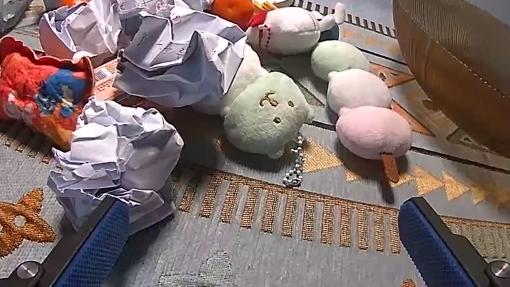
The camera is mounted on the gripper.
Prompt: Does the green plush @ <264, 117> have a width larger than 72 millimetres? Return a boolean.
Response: False

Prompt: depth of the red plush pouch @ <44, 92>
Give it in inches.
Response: 5.8 inches.

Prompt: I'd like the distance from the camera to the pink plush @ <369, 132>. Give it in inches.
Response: 7.3 inches.

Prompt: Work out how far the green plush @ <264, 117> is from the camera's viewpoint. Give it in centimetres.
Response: 17.5 centimetres.

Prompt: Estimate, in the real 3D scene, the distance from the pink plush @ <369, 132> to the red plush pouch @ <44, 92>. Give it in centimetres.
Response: 18.9 centimetres.

